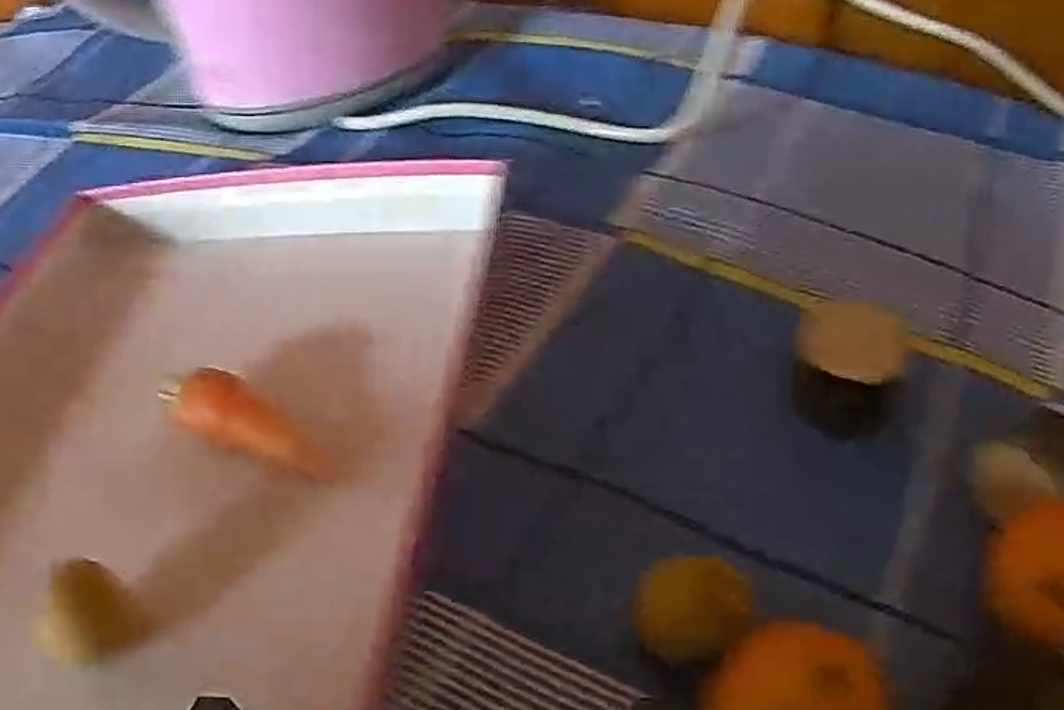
Prompt: If the dull green-brown fruit at x=92, y=614 should be pushed toward the big orange at x=794, y=706, do the fingers go on its right or left side in the camera image?
[1] left
[2] right
Response: [1]

Prompt: If the photo were rotated 180 degrees, which side of the dull green-brown fruit at x=92, y=614 would the small round yellow-brown fruit at x=688, y=607 be on, right or left?
[1] left
[2] right
Response: [1]

Prompt: Which side edge, right or left, would the big orange at x=794, y=706 leave the frame through if it took the shortest horizontal path out?
[1] right
[2] left
Response: [1]

Prompt: In an unaltered print of this photo, which half, right or left, should you tell a friend to check for the part of the tray at x=334, y=286?
[1] right
[2] left
Response: [2]

